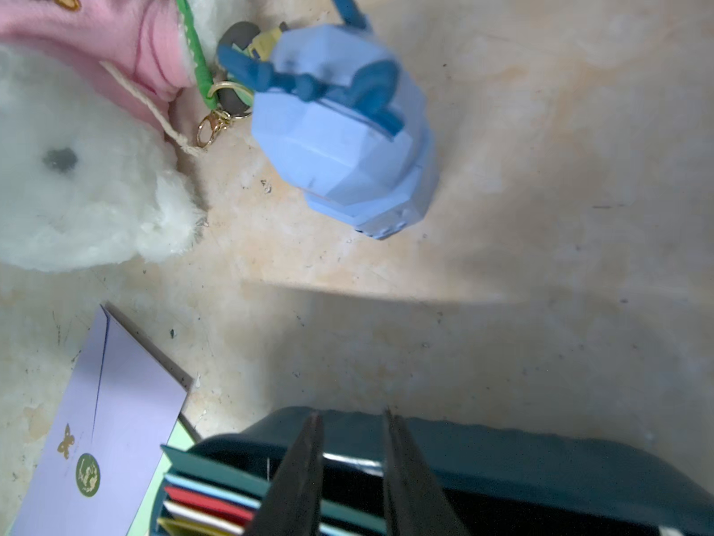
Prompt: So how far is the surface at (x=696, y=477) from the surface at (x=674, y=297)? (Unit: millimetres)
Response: roughly 71 millimetres

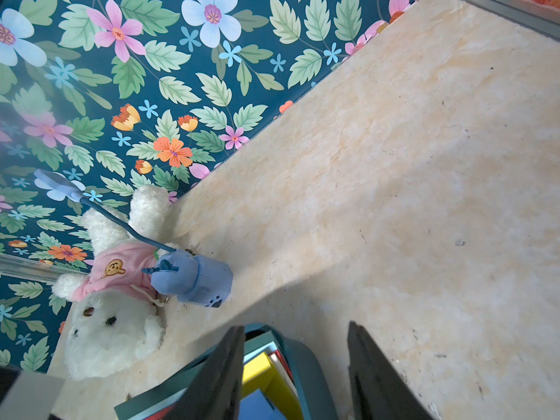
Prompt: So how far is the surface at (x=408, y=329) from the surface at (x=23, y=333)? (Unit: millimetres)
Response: roughly 939 millimetres

